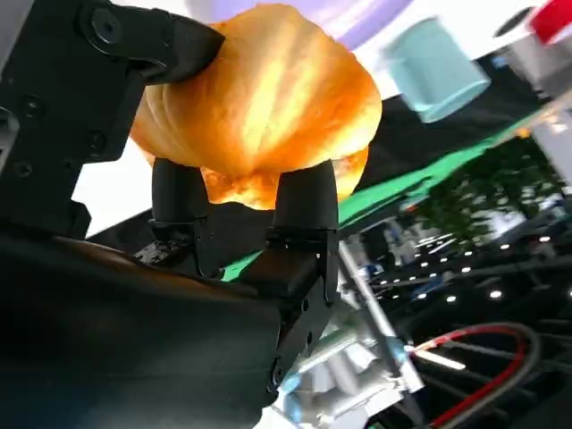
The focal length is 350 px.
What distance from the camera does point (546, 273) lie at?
13.283 ft

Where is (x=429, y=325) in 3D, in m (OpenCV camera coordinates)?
(2.107, 1.597, 5.143)

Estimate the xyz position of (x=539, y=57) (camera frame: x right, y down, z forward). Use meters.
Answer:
(1.116, -0.709, 1.531)

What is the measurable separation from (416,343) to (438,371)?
0.771m

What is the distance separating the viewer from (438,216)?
13.411ft

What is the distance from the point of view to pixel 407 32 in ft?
1.278

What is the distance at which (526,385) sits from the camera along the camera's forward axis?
3.498 metres

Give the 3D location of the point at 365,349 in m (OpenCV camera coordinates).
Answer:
(0.396, 0.668, 1.762)

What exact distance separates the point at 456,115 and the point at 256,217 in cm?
57.3

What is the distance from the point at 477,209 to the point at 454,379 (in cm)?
212.8

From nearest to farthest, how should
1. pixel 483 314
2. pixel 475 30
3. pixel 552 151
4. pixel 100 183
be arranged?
pixel 100 183, pixel 475 30, pixel 552 151, pixel 483 314

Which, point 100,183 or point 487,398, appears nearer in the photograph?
point 100,183

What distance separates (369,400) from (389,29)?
64.72 inches

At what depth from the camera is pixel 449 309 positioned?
4.967m

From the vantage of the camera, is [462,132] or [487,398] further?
[487,398]

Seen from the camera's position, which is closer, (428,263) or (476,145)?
(476,145)

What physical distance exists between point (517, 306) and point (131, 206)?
503.3 centimetres

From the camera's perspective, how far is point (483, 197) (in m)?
3.879

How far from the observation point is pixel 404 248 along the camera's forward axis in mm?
4543

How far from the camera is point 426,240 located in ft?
14.606

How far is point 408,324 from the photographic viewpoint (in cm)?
532.5

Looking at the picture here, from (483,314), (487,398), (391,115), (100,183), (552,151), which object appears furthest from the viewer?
(483,314)

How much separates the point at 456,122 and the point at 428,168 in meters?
0.134
